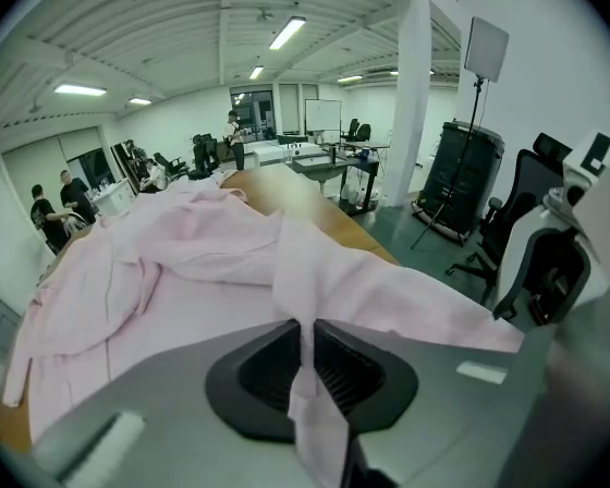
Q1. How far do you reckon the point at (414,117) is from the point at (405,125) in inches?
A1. 4.8 in

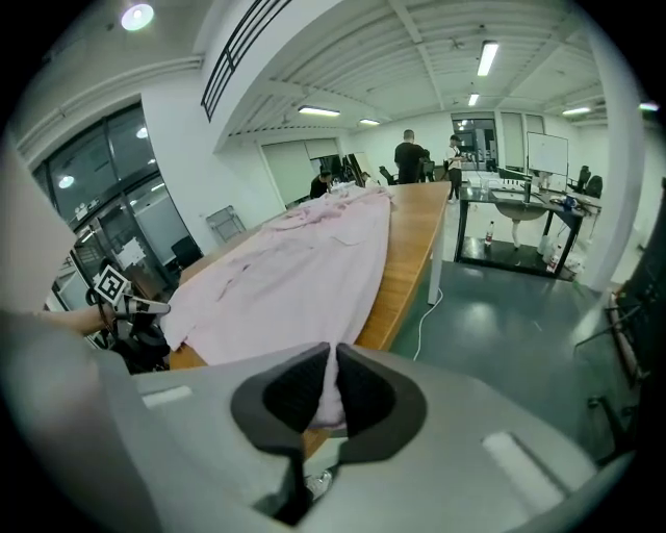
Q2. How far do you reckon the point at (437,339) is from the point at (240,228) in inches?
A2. 154.4 in

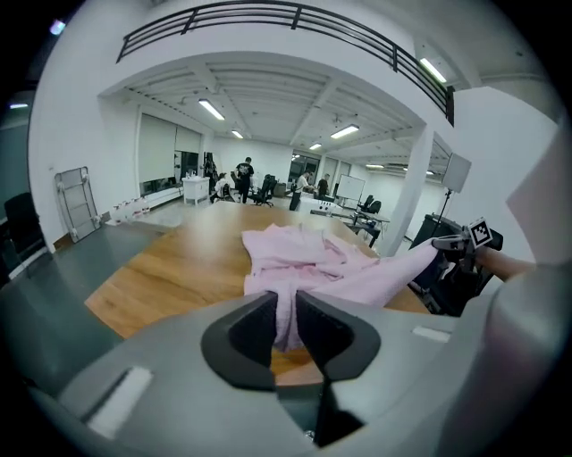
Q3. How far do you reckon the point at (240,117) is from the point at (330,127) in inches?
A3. 105.5 in

